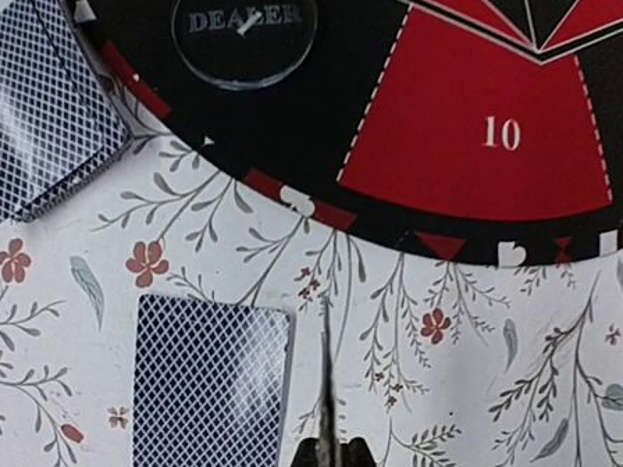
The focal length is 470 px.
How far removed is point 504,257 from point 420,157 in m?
0.06

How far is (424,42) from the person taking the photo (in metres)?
0.19

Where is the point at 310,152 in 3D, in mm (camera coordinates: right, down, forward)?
(0, -32, 187)

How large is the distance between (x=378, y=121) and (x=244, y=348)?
0.353 ft

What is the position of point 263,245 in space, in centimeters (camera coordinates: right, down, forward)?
(-1.9, 0.5, 18.8)

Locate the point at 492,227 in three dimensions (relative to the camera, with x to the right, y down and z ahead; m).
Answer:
(0.078, -0.002, 0.195)

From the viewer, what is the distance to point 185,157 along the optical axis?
0.18 metres

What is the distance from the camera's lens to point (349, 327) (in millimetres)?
192

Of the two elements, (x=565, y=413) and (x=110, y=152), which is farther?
(x=565, y=413)

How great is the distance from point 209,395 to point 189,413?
0.49 inches

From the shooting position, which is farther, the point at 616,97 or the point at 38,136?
the point at 616,97

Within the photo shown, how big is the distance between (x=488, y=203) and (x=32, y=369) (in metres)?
0.21

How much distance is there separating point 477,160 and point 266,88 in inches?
3.72

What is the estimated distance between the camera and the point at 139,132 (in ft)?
0.60

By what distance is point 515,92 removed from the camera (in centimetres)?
19.6

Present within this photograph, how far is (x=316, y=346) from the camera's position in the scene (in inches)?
7.51

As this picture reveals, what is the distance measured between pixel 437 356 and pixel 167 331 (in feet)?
0.37

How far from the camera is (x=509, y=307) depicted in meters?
0.20

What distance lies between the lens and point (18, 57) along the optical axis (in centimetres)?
16.2

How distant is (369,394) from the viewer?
19.3 cm
